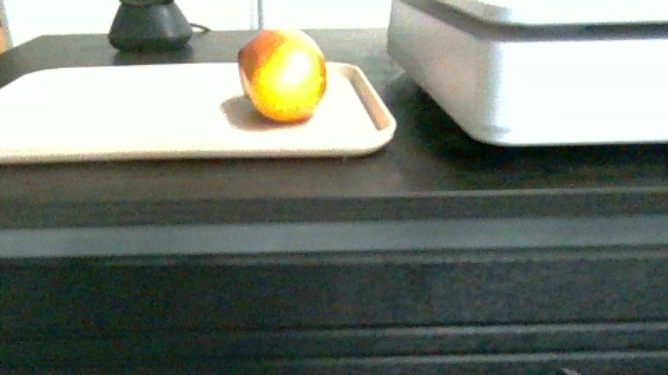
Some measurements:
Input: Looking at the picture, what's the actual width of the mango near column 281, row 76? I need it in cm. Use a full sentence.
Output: From the image, the width of the mango near column 281, row 76 is estimated at 6.0 cm.
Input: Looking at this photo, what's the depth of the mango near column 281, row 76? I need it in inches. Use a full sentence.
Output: The camera sees the mango near column 281, row 76 at a depth of 14.6 in.
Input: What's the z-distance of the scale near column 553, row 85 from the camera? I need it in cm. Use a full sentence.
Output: From the lens, the scale near column 553, row 85 is about 29.0 cm away.
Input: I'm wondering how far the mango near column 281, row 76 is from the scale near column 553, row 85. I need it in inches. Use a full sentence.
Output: The Euclidean distance from the scale near column 553, row 85 to the mango near column 281, row 76 measures 6.5 in.
